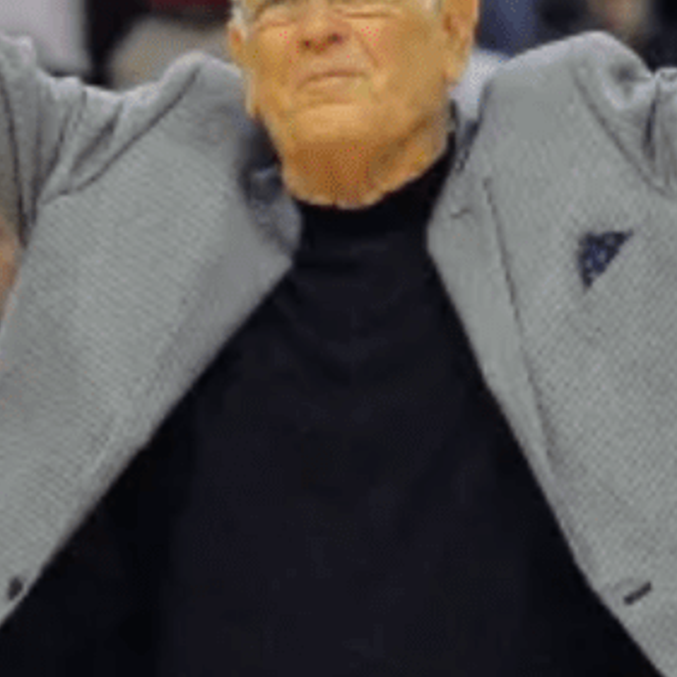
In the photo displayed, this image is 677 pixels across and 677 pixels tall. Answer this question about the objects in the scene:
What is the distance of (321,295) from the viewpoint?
497 cm

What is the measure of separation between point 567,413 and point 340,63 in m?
0.38

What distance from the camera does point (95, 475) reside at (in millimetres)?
4898

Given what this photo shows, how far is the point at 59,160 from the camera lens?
512 cm

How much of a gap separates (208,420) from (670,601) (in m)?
0.48

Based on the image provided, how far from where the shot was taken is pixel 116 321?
16.3 feet

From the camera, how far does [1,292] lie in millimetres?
11392

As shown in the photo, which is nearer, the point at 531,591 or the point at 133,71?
the point at 531,591

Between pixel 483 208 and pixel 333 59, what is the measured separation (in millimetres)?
205

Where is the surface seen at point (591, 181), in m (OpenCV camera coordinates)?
(0.23, -0.14, 4.96)

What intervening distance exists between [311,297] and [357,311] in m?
0.05

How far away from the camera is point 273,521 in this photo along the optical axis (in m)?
4.89

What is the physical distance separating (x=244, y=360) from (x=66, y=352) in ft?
0.54

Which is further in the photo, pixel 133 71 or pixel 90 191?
pixel 133 71

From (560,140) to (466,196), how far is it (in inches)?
4.2

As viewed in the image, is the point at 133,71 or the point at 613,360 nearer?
the point at 613,360

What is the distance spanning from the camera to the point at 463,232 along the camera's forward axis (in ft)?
16.2

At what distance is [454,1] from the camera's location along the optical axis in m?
4.99

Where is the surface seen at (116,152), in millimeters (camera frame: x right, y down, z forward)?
(-210, -176, 5111)

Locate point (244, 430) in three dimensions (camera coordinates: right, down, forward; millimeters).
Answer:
(-86, 84, 4936)

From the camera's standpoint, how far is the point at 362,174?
499 cm
